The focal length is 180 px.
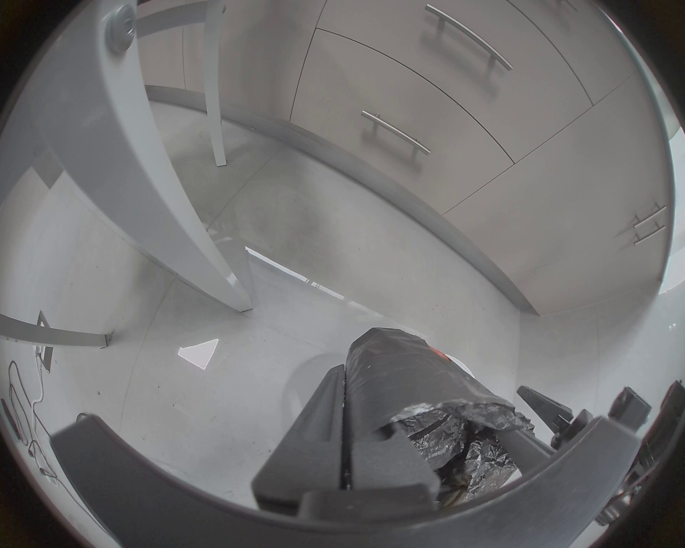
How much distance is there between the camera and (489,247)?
458 millimetres

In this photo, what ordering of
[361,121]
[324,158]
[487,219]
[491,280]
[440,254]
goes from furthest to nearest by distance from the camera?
[491,280]
[440,254]
[324,158]
[487,219]
[361,121]

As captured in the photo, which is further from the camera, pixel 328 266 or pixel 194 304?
pixel 328 266

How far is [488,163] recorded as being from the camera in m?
0.277

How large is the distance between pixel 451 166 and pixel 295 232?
37.4 cm

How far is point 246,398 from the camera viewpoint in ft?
0.881

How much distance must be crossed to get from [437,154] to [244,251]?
0.446 m

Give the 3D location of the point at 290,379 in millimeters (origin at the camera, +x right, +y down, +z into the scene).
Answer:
(-97, 198, 308)

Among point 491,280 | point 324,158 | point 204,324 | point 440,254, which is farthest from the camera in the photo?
point 491,280

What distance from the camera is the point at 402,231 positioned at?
527 mm

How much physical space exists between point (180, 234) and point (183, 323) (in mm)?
306

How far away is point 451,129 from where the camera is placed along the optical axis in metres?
0.260

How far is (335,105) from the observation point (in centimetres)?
29.7

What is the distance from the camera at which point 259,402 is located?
27.5cm

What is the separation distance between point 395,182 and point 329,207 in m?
0.202

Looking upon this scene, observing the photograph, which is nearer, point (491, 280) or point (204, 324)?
point (204, 324)

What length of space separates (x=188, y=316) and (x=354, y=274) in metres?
0.351

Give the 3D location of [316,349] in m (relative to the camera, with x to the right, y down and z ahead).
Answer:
(-0.050, 0.149, 0.344)

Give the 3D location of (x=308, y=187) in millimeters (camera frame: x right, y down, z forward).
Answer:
(-89, -225, 452)

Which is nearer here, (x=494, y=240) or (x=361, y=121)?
(x=361, y=121)

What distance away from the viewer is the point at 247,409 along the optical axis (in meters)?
0.262

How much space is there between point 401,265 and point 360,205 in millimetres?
201

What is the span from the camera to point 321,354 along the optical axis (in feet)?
1.128
